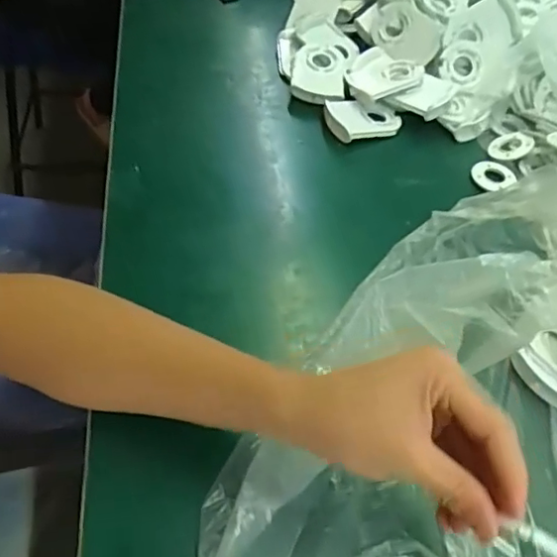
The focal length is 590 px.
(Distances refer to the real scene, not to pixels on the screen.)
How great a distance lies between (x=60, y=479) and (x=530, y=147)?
0.575 meters

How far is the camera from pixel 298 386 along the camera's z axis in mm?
320

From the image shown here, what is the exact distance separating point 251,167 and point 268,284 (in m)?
0.135

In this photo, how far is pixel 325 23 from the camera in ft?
2.353

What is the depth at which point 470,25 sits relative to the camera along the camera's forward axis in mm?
655

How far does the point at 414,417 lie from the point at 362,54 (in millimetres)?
511

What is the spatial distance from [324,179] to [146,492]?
0.340 metres

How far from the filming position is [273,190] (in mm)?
560

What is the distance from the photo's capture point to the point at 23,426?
46.46 inches

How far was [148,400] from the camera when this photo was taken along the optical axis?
357 mm

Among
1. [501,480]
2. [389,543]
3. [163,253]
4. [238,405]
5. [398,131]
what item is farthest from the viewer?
[398,131]

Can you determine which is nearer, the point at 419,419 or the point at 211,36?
the point at 419,419

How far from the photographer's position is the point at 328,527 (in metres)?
0.364

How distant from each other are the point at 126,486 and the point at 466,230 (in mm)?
356

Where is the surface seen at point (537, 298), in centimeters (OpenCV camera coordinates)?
(17.6, 1.4, 39.9)

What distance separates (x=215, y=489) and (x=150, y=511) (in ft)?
0.138

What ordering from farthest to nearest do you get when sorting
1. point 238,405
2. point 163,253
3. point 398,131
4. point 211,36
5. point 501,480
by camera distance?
point 211,36 → point 398,131 → point 163,253 → point 238,405 → point 501,480

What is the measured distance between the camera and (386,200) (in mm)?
578

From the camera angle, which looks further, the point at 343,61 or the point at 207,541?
the point at 343,61

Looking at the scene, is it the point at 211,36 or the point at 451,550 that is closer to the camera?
the point at 451,550

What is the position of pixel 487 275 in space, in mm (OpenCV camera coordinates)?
(149, -2, 420)

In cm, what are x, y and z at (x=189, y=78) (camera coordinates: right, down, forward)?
(-9.8, -22.0, 64.9)

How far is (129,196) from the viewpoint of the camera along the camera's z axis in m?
0.532
